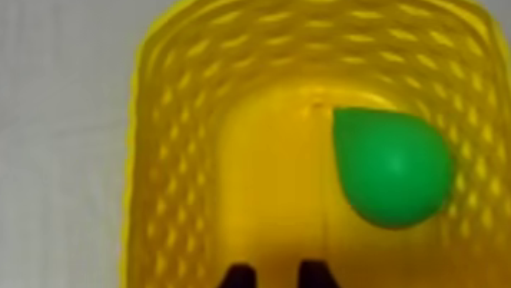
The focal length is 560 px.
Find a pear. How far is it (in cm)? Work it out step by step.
Pixel: (392, 164)
Edges: (337, 167), (453, 167)
Size in the image = 453 - 337 = 116 px
True size ≈ 6.4 cm
Distance from the camera = focal length * true size / size in the image = 560 * 6.4 / 116 = 30.9 cm
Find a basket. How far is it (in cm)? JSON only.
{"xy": [181, 142], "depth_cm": 28.3}
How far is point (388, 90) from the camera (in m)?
0.336
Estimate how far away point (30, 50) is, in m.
0.364
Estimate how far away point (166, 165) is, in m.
0.262
